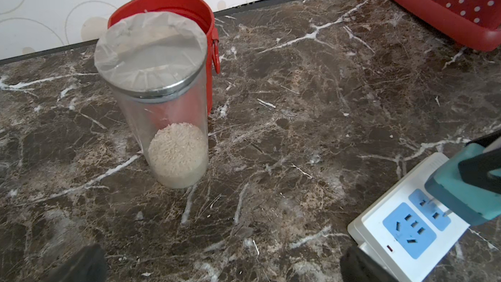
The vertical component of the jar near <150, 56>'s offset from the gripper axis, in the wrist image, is five centimetres up.
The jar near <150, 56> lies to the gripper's left.
